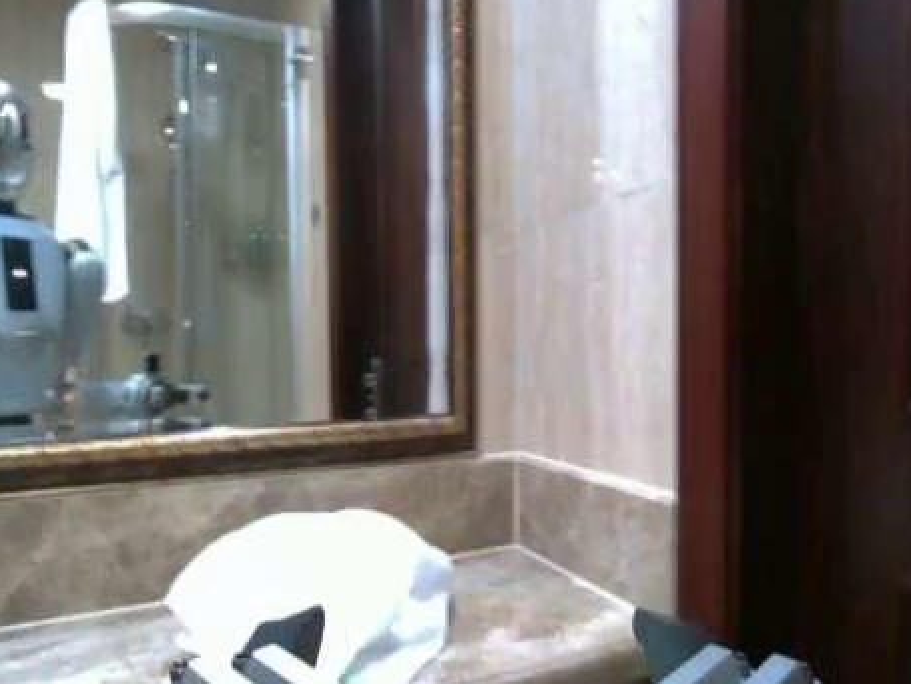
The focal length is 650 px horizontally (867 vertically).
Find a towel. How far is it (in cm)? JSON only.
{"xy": [357, 563], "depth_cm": 70.2}
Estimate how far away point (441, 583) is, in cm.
73.2
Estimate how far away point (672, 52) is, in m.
0.748
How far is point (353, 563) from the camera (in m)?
0.701
